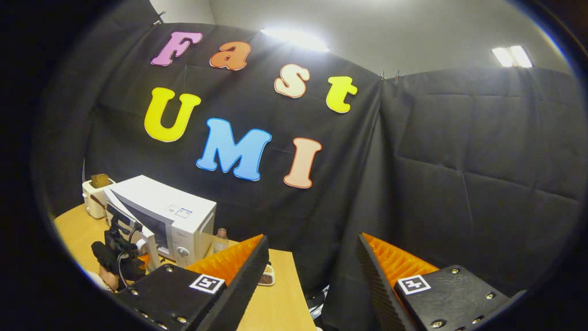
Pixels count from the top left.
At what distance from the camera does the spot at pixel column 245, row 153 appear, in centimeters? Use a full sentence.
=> The z-distance from the camera to the spot at pixel column 245, row 153 is 89.1cm.
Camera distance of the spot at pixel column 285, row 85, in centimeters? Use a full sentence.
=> The spot at pixel column 285, row 85 has a depth from the camera of 91.9cm.
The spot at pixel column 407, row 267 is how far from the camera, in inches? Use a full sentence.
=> In camera coordinates, the spot at pixel column 407, row 267 has a depth of 3.2in.
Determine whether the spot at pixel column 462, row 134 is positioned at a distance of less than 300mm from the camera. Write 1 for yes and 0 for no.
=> 0
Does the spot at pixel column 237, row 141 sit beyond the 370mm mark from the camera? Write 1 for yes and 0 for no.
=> 1
